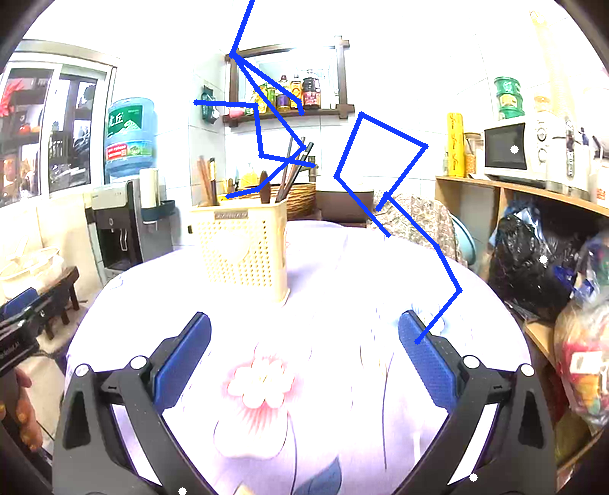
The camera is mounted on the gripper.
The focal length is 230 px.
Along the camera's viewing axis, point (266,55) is 43.2 inches out.
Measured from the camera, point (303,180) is 51.2 inches away.
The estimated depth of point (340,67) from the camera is 41.6 inches.
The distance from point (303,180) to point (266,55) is 34.8 inches.
